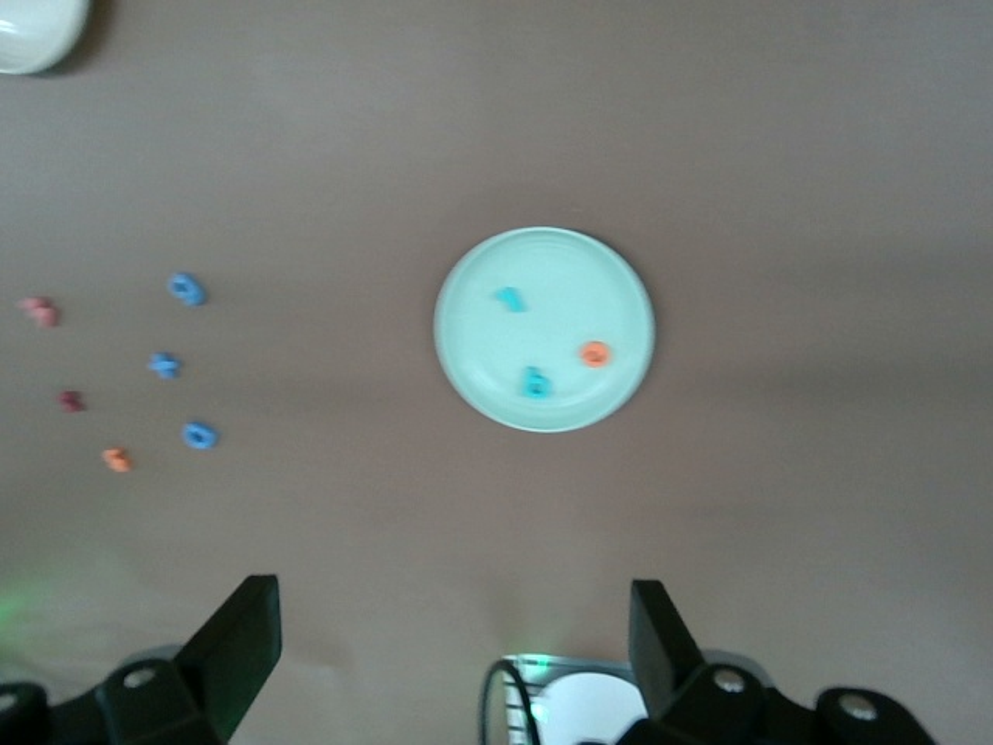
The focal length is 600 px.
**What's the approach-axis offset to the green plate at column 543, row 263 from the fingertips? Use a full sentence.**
Counting only the direction the gripper points, the green plate at column 543, row 263 is ahead of the jaw tips by 40.6 centimeters.

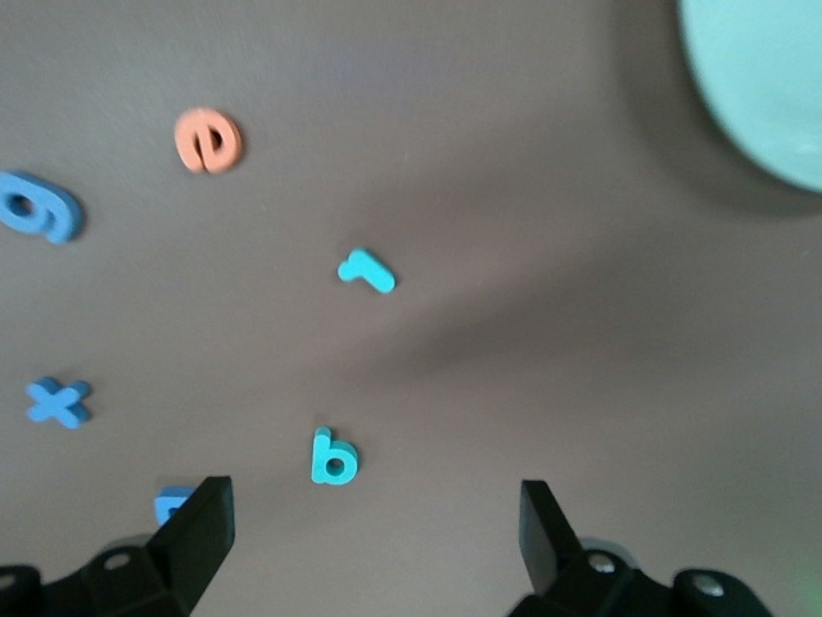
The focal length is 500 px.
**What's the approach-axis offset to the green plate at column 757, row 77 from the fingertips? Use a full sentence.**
Counting only the direction the gripper points, the green plate at column 757, row 77 is ahead of the jaw tips by 6.6 centimeters.

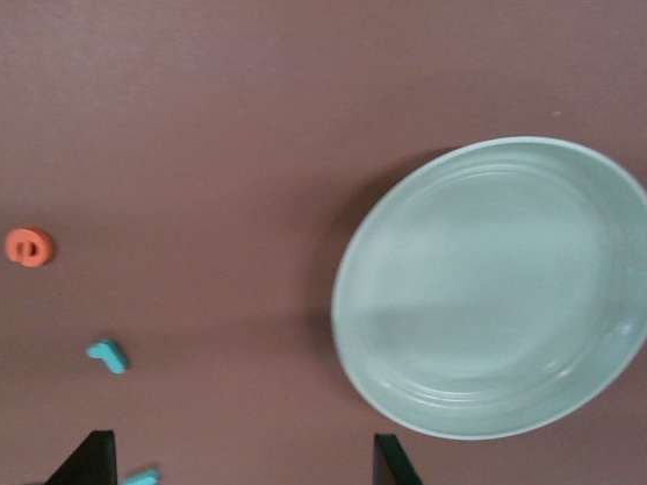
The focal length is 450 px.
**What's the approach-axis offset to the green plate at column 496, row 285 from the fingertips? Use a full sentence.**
Counting only the direction the gripper points, the green plate at column 496, row 285 is ahead of the jaw tips by 13.0 centimeters.

